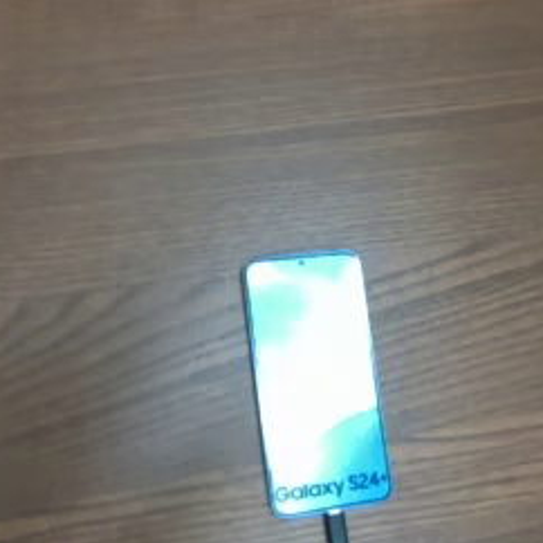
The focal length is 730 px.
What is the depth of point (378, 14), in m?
0.52
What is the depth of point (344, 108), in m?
0.50
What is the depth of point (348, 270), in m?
0.47
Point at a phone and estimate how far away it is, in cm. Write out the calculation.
Location: (304, 290)
Endpoints: (299, 253), (333, 507)
Apparent size = sqrt((333 - 299)^2 + (507 - 253)^2) = 256 px
True size: about 15.8 cm
Depth = focal length * true size / apparent size = 730 * 15.8 / 256 = 45.1 cm
